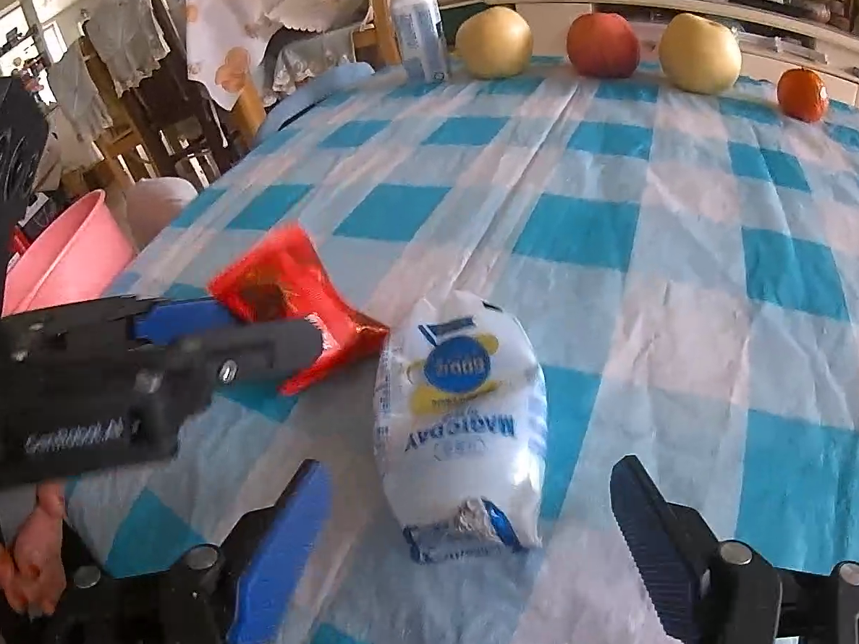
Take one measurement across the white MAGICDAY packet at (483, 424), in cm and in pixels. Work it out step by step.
Physical span ≈ 5.2 cm
Endpoints: (374, 427), (546, 423)
Span in the image = √((546 - 374)² + (427 - 423)²) = 172 px
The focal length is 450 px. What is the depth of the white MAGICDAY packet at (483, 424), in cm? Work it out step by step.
Distance = focal length × physical span / span in the image = 450 × 5.2 / 172 = 13.6 cm
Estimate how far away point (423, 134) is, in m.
0.322
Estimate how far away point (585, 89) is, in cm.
34.7
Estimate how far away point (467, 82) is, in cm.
40.1
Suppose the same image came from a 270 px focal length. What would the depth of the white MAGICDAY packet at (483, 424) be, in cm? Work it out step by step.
Distance = focal length × physical span / span in the image = 270 × 5.2 / 172 = 8.2 cm
